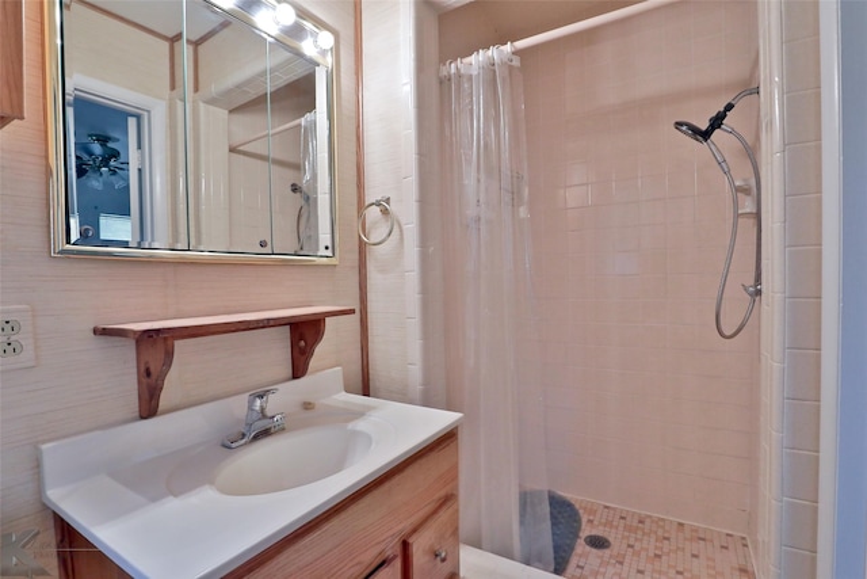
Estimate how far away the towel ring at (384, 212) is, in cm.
146.2
